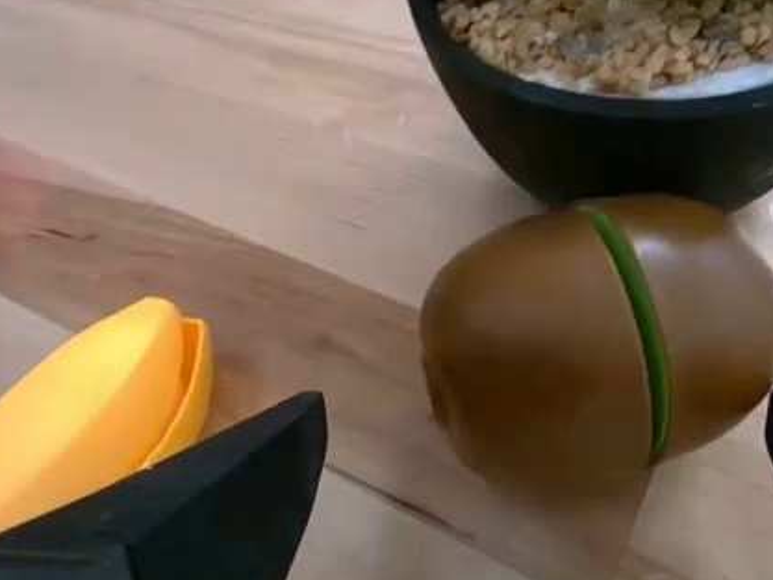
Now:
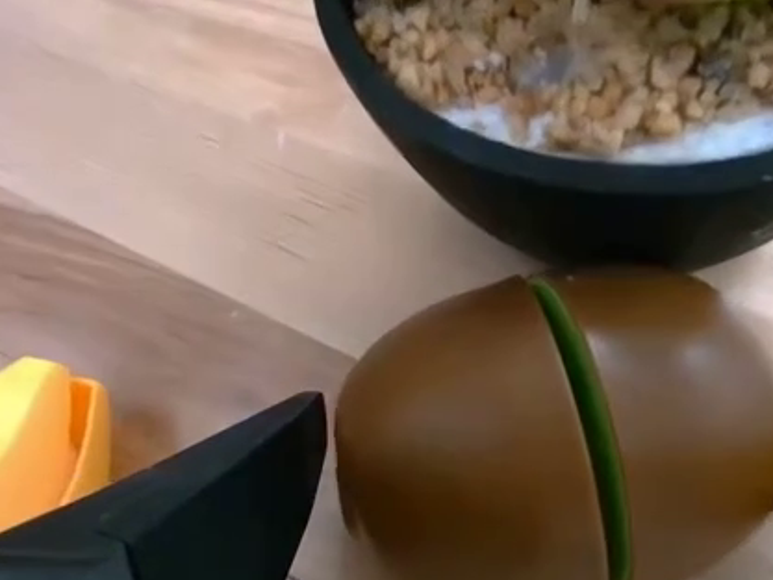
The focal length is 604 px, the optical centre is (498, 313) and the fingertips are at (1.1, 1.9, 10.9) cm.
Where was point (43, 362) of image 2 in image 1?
[160, 301]
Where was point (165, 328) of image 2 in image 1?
[251, 289]
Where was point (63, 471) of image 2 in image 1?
[174, 399]
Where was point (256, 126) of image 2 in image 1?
[325, 129]
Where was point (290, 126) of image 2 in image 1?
[354, 128]
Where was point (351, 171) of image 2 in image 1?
[406, 161]
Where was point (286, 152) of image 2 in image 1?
[351, 149]
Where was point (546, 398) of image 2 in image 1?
[602, 287]
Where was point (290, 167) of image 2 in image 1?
[354, 160]
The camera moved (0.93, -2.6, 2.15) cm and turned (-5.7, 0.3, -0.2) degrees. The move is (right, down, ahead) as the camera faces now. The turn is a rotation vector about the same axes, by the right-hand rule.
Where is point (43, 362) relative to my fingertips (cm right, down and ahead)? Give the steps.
In image 1: (160, 301)
Lens distortion: small
Without the rotation = (160, 301) rotated by (5.7, -0.3, 0.2) degrees = (154, 239)
Parallax in y = 239 - 362 = -123 px
Pixels from centre = 239 - 313 = -74 px
Depth = (focal length × move down - pixels from centre × move ahead) / parallax = (604 × (-2.6) - (-74) × 2.15) / (-123) = (-1570.4 - (-159.1)) / (-123) = -1411.3 / (-123) = 11.5 cm
Right of the camera = (x - centre x) × depth / focal length = (43 - 498) × 11.5 / 604 = -8.7 cm
Down from the camera = (y - centre y) × depth / focal length = (362 - 313) × 11.5 / 604 = 0.9 cm
Offset = (right, down, depth) - fingertips = (-8.7, 0.9, 11.5) - (1.1, 1.9, 10.9) = (-9.8, -1.0, 0.6) cm
Is that point where the fingertips would close? no
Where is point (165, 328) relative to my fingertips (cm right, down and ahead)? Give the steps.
In image 1: (251, 289)
Lens distortion: small
Without the rotation = (251, 289) rotated by (5.7, -0.3, 0.2) degrees = (245, 227)
Parallax in y = 227 - 328 = -101 px
Pixels from centre = 227 - 313 = -86 px
Depth = (focal length × move down - pixels from centre × move ahead) / parallax = (604 × (-2.6) - (-86) × 2.15) / (-101) = (-1570.4 - (-184.9)) / (-101) = -1385.5 / (-101) = 13.7 cm
Right of the camera = (x - centre x) × depth / focal length = (165 - 498) × 13.7 / 604 = -7.6 cm
Down from the camera = (y - centre y) × depth / focal length = (328 - 313) × 13.7 / 604 = 0.3 cm
Offset = (right, down, depth) - fingertips = (-7.6, 0.3, 13.7) - (1.1, 1.9, 10.9) = (-8.7, -1.6, 2.8) cm
Is that point where the fingertips would close? no
